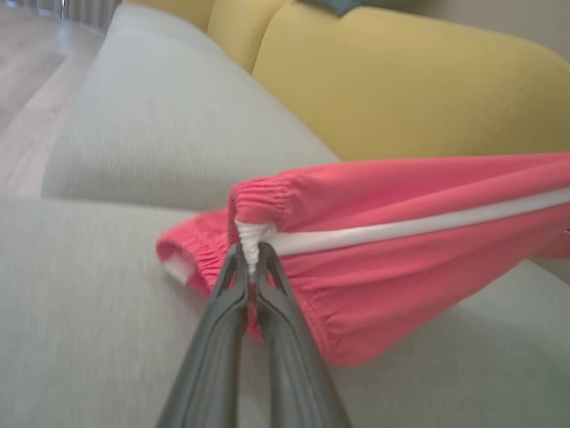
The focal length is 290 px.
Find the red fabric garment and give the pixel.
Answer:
(404,280)

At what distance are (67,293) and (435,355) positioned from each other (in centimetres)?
24.8

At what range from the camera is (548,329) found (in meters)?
0.331

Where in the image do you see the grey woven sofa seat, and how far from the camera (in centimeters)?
(18, 309), 12.8 centimeters

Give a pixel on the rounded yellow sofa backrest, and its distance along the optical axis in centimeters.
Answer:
(404,89), 63.0 centimeters

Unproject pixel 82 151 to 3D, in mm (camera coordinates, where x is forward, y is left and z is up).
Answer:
(343, 257, 80)

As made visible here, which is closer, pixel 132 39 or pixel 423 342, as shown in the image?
pixel 423 342

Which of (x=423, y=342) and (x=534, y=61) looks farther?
(x=534, y=61)

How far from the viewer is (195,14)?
212.1 cm

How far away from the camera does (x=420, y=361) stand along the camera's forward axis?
0.207 m

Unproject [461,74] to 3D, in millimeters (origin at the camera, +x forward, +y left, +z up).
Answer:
(542, -306, 244)

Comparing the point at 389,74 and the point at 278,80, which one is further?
the point at 278,80

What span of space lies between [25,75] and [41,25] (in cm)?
130.4

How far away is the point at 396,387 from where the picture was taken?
0.180 meters

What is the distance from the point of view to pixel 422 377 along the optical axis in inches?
7.67

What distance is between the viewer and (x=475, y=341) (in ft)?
0.824

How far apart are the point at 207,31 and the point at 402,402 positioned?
8.375 ft

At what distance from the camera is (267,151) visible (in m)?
0.506

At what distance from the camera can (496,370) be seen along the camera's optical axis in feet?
0.758

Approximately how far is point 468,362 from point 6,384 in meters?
0.285
